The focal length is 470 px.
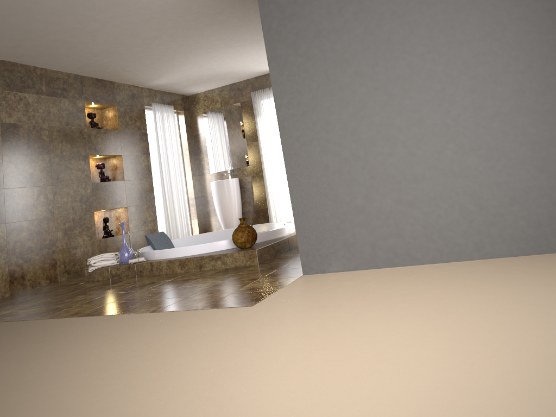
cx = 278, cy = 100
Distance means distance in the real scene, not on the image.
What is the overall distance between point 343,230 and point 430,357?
1.63 meters

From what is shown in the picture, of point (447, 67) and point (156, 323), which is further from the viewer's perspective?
point (447, 67)

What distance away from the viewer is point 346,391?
51.5 inches

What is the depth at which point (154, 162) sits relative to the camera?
8154 mm

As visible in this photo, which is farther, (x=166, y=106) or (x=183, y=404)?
(x=166, y=106)

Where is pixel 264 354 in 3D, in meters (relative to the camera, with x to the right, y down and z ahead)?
(-0.05, 0.93, 1.72)

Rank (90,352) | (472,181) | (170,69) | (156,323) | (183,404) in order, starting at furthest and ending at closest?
(170,69)
(472,181)
(156,323)
(90,352)
(183,404)

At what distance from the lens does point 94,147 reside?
20.2 ft

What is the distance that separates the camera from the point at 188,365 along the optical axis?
1.75m

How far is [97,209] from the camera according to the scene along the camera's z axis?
19.6 ft

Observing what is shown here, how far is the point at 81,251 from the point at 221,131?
3.05 meters

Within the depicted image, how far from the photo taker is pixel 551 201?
102 inches

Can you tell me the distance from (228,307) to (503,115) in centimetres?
191

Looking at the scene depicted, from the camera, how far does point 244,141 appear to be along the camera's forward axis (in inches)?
307

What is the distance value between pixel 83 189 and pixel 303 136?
12.3 feet

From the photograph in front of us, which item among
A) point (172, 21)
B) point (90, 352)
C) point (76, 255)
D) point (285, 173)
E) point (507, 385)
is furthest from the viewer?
point (285, 173)

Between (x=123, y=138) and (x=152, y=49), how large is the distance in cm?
164

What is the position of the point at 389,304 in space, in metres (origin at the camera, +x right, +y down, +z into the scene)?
(0.50, 0.92, 2.10)

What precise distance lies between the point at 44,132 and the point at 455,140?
15.3 feet

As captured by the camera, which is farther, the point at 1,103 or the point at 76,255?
the point at 76,255

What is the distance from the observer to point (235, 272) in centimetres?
378

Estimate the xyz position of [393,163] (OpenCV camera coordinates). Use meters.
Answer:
(0.74, 0.40, 2.99)

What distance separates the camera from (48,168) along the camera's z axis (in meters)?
5.45
